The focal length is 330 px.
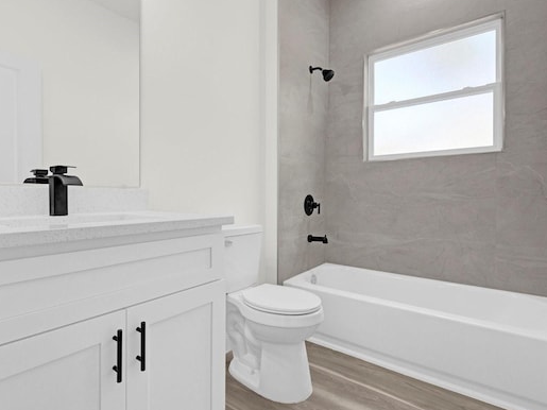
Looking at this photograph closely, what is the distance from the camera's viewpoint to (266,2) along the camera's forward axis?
2.30m

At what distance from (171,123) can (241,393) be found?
4.69 feet

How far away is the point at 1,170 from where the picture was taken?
1.08m

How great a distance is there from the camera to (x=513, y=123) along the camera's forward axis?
2.24 m

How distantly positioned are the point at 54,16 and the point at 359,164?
7.48 feet

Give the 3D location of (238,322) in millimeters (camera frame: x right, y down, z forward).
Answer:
(-198, 648, 1799)

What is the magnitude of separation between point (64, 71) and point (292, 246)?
1807 mm

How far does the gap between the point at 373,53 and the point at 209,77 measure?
5.06 feet

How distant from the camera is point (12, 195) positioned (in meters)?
1.09

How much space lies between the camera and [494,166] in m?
2.30

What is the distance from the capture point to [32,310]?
65 cm

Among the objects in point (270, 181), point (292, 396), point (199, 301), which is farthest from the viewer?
point (270, 181)

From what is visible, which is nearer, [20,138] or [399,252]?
[20,138]

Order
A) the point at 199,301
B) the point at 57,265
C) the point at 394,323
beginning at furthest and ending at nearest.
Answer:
the point at 394,323
the point at 199,301
the point at 57,265

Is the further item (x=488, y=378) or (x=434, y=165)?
(x=434, y=165)

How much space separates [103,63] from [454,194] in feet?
7.70

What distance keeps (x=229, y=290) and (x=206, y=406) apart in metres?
0.73

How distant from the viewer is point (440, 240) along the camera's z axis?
8.18 ft

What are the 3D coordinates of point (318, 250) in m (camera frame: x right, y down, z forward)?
(0.37, 0.39, 2.85)

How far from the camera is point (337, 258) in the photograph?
2939 millimetres

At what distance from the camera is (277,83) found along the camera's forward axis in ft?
7.50

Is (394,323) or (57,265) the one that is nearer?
(57,265)

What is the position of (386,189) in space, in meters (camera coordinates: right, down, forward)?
(0.89, -0.13, 2.69)
